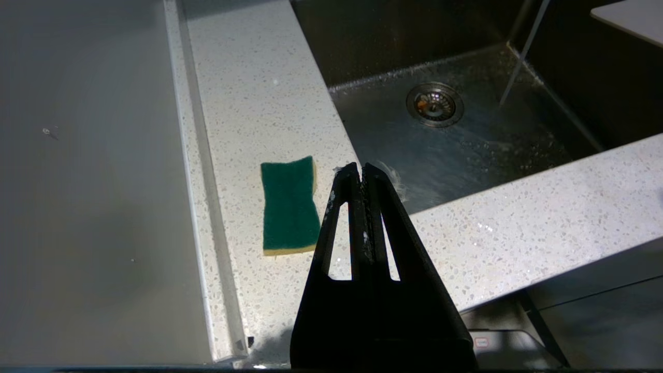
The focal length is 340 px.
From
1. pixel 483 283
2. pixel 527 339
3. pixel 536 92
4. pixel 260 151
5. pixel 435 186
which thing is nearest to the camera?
pixel 483 283

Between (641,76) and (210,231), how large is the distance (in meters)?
0.71

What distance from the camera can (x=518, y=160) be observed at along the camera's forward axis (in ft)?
2.10

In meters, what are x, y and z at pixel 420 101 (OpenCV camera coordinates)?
(0.186, -0.191, 0.709)

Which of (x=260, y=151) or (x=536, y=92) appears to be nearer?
(x=260, y=151)

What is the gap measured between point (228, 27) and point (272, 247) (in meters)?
0.34

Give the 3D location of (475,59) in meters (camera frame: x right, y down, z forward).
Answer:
(0.325, -0.300, 0.757)

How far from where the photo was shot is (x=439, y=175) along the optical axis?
24.49 inches

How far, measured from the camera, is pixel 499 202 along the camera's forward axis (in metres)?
0.35

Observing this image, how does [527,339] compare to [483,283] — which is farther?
[527,339]

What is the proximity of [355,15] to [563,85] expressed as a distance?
0.46m

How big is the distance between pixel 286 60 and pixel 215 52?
100 mm

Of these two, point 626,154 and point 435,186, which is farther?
point 435,186

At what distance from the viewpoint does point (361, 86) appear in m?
0.72

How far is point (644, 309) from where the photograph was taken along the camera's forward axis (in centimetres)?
70.5

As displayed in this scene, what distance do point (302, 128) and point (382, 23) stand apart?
14.27 inches

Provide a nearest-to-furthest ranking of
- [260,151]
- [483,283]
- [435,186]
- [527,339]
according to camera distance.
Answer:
[483,283] < [260,151] < [435,186] < [527,339]

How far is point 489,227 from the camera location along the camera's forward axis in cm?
33.5

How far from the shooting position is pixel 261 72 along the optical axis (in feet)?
1.43

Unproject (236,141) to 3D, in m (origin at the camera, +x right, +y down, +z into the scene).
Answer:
(-0.110, -0.058, 0.386)

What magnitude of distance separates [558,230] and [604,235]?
0.150 ft

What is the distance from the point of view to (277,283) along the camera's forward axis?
310 millimetres

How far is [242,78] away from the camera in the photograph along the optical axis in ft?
1.41
